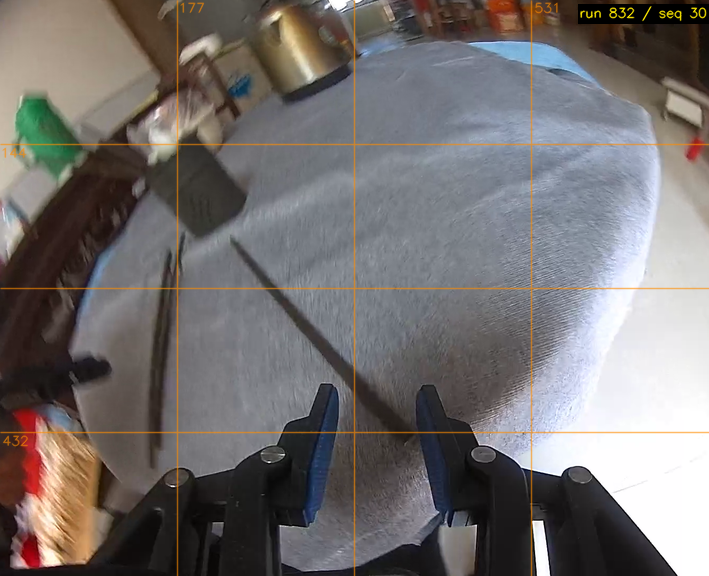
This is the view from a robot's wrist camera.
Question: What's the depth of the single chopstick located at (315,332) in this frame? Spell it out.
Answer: eighteen centimetres

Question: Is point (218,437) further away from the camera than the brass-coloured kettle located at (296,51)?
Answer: no

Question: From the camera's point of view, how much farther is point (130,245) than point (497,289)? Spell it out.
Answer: thirty-two centimetres

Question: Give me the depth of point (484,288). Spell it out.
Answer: fifteen centimetres

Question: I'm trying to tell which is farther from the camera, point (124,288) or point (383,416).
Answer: point (124,288)

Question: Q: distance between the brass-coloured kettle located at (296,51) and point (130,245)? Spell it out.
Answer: forty-five centimetres

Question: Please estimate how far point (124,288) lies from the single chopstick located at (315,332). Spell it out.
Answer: thirty-five centimetres

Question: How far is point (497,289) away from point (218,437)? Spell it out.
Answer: seventeen centimetres

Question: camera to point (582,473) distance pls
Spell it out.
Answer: six centimetres

